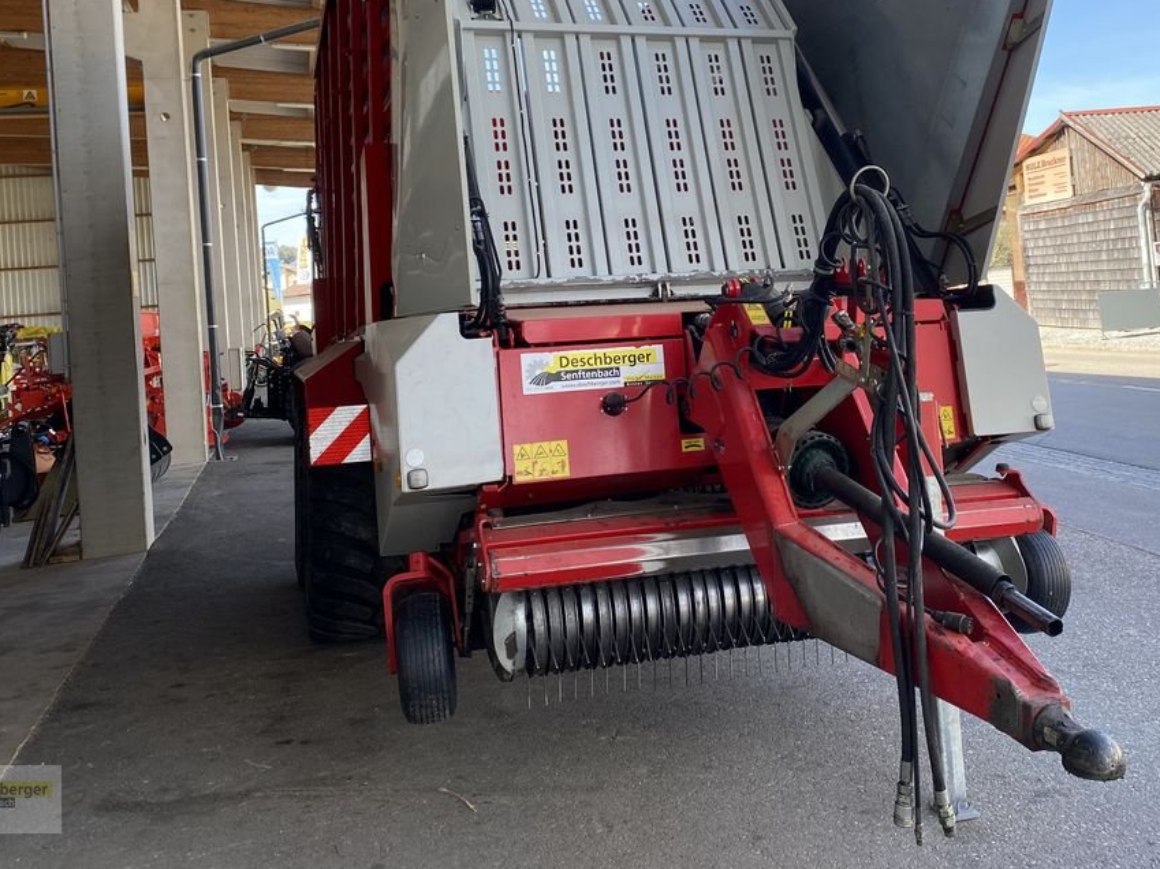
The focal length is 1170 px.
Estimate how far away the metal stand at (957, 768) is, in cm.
260.9
